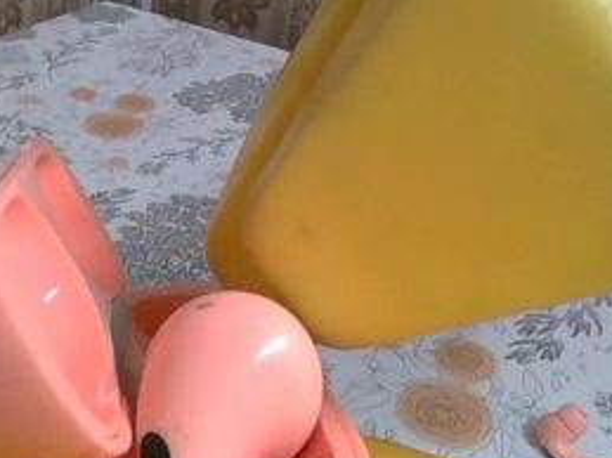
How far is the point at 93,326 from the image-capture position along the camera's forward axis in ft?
0.243

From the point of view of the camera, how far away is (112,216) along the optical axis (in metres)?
0.498

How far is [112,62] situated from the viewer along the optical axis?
2.265 ft

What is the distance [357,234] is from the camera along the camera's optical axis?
0.074 meters

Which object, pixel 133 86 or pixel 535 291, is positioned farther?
pixel 133 86

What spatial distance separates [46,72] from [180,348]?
62.8 centimetres

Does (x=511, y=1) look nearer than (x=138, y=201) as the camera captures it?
Yes

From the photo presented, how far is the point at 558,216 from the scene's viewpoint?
2.70 inches

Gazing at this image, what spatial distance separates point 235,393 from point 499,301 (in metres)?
0.021

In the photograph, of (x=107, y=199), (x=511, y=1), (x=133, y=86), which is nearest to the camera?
(x=511, y=1)

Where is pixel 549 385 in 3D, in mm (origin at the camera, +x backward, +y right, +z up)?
(-424, 106, -68)

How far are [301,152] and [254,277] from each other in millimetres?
14

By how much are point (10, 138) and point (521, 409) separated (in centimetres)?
34.3

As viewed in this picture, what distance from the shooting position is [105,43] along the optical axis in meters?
0.725

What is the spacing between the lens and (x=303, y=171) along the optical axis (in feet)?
0.241

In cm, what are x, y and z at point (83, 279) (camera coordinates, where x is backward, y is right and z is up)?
(-7.8, -1.9, -0.4)

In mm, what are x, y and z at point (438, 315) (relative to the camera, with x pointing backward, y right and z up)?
(-75, 10, -7)

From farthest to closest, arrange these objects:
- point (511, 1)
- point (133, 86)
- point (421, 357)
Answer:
1. point (133, 86)
2. point (421, 357)
3. point (511, 1)

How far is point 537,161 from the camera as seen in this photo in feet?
0.221

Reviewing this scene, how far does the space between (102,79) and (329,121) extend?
24.28 inches

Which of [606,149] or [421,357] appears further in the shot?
[421,357]

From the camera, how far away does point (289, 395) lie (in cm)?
7.4
